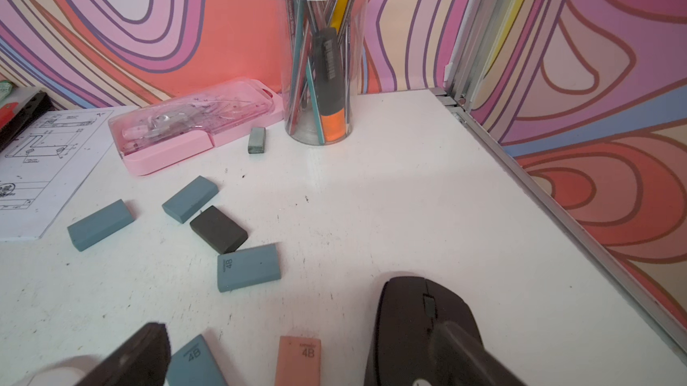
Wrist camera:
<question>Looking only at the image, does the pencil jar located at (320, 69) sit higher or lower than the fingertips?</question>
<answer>Higher.</answer>
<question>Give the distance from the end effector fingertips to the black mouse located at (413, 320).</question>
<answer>3.5 in.</answer>
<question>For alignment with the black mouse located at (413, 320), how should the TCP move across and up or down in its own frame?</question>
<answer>2.3 in right and 1.9 in down.</answer>
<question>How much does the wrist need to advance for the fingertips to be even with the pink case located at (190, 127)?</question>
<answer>9.9 in.</answer>
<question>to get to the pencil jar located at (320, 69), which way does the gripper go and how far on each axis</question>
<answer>0.3 in right, 2.5 in up and 9.3 in forward.</answer>
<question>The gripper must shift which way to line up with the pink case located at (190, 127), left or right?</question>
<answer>Left.</answer>
